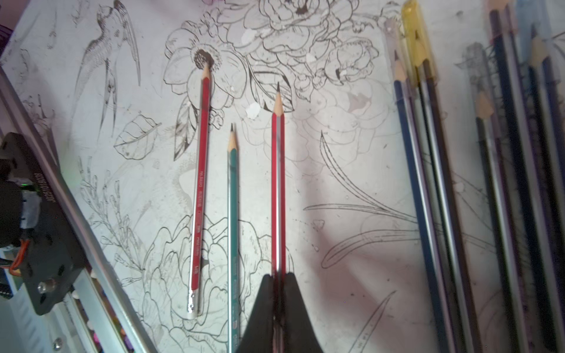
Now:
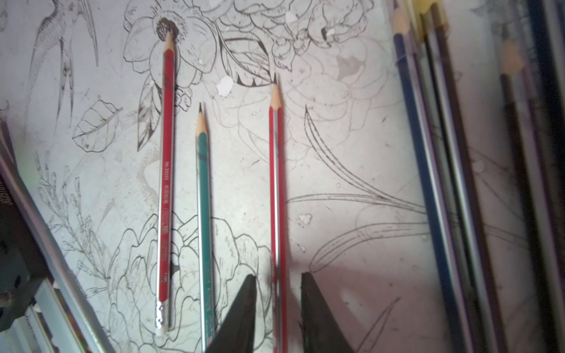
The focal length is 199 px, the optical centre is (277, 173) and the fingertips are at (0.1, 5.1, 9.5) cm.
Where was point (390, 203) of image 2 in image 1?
[389, 213]
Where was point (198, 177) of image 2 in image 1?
[229, 185]
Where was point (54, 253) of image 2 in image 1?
[93, 246]
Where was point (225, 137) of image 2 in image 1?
[252, 153]
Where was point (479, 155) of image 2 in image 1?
[460, 178]
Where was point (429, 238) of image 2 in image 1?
[419, 243]
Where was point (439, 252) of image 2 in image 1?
[427, 254]
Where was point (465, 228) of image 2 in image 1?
[448, 236]
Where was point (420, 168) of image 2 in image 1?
[413, 186]
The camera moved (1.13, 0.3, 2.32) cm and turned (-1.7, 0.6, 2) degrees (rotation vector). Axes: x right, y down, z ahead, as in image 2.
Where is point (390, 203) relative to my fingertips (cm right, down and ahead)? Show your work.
Match in image 1: (389, 213)
Lens distortion: small
Without the rotation = (389, 213) rotated by (1.7, -0.6, -2) degrees = (387, 203)
Shift in x = 387 - 390 = -3 px, too small to triangulate
Depth ~ 9.0 cm
Right of the camera = (x - centre x) * depth / focal length = (390 - 277) * 9.0 / 199 = 5.1 cm
Down from the camera = (y - centre y) * depth / focal length = (203 - 173) * 9.0 / 199 = 1.4 cm
Offset = (right, down, depth) - fingertips = (5.1, 1.4, 9.0) - (0.1, 5.1, 9.5) = (5.0, -3.7, -0.5) cm
Between the fingers? no
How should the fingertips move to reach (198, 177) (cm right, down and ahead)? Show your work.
Match in image 1: (229, 185)
Lens distortion: small
Without the rotation = (229, 185) rotated by (1.7, -0.6, -2) degrees = (227, 181)
Shift in x = 227 - 198 = 29 px
Pixels from centre = 227 - 277 = -50 px
Depth = (focal length * move right - pixels from centre * move ahead) / shift = (199 * 1.13 - (-50) * 2.32) / 29 = (224.87 - (-116)) / 29 = 340.87 / 29 = 11.8 cm
Right of the camera = (x - centre x) * depth / focal length = (198 - 277) * 11.8 / 199 = -4.7 cm
Down from the camera = (y - centre y) * depth / focal length = (177 - 173) * 11.8 / 199 = 0.2 cm
Offset = (right, down, depth) - fingertips = (-4.7, 0.2, 11.8) - (0.1, 5.1, 9.5) = (-4.8, -4.9, 2.3) cm
Between the fingers? no
